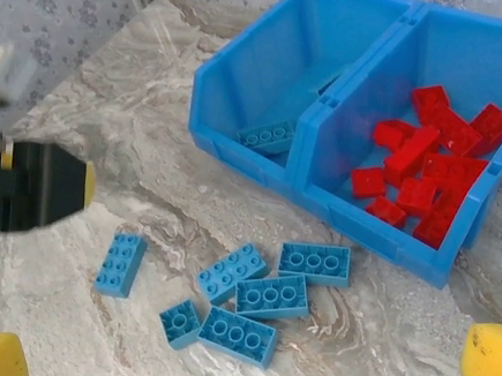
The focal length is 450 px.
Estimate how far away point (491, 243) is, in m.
0.408
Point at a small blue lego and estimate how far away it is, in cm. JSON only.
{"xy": [240, 337], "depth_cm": 39.9}
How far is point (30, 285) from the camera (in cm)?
49.7
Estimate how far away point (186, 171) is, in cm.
54.9
